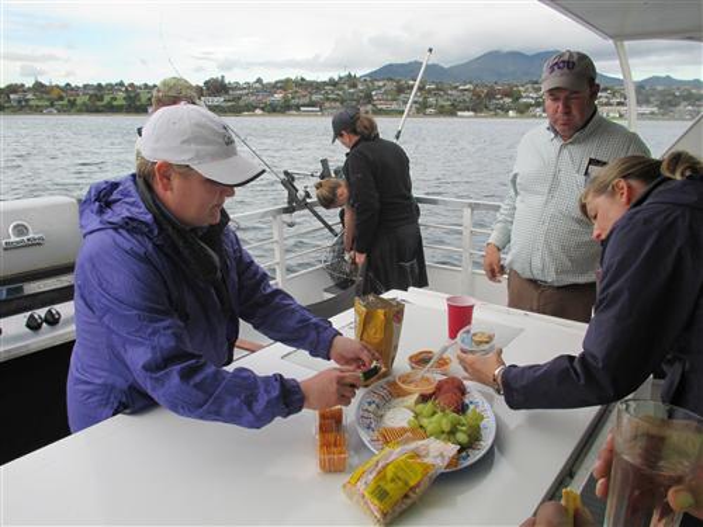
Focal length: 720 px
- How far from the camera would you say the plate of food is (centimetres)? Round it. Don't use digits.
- one hundred fifty-four centimetres
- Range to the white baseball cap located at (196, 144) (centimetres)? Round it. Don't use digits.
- one hundred fifty-two centimetres
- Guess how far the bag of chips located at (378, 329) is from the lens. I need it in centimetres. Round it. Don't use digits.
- one hundred seventy-two centimetres
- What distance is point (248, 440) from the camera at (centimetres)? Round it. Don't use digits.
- one hundred fifty-four centimetres
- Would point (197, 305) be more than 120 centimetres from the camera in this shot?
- yes
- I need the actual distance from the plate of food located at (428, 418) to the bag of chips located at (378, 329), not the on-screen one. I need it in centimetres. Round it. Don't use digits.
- twenty-seven centimetres
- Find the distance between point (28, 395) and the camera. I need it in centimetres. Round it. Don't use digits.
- two hundred thirty-nine centimetres
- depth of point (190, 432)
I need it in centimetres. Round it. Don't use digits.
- one hundred fifty-six centimetres
